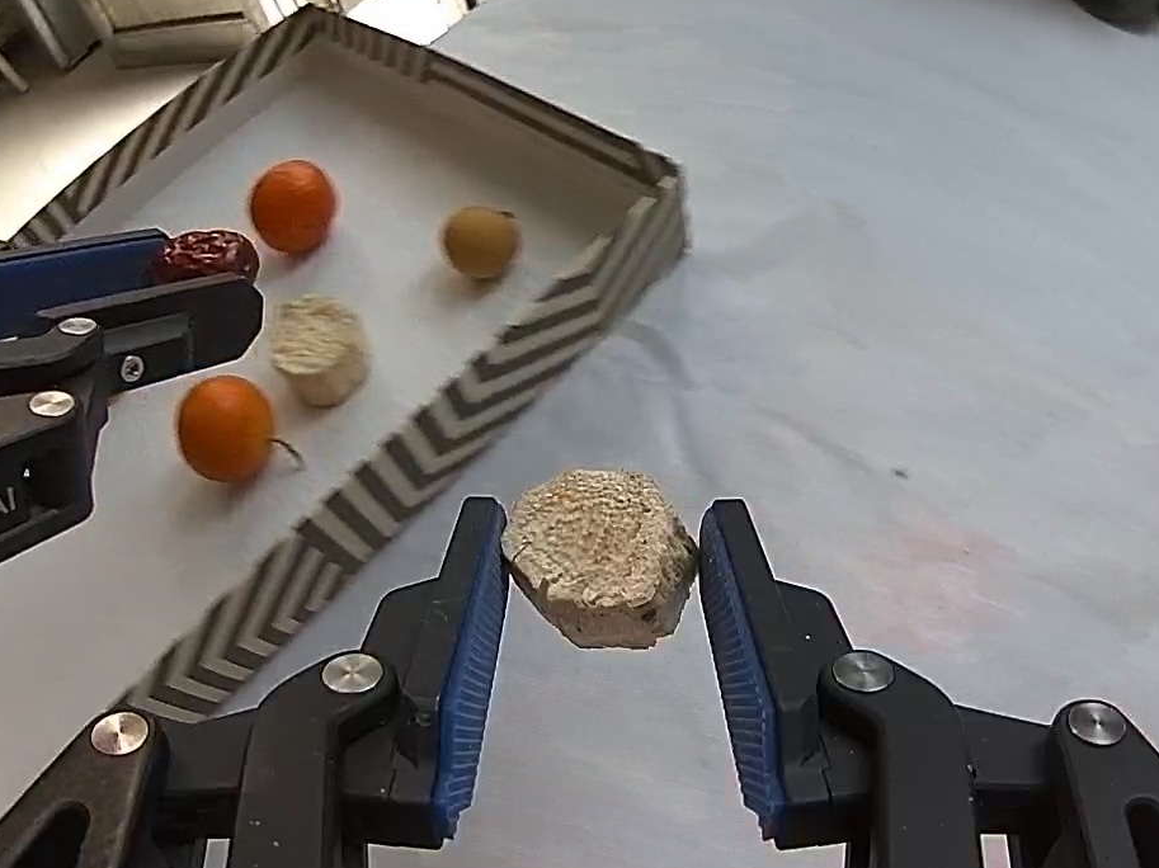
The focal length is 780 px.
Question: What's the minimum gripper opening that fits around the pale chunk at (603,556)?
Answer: 25 millimeters

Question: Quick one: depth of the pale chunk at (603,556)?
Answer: 111 millimeters

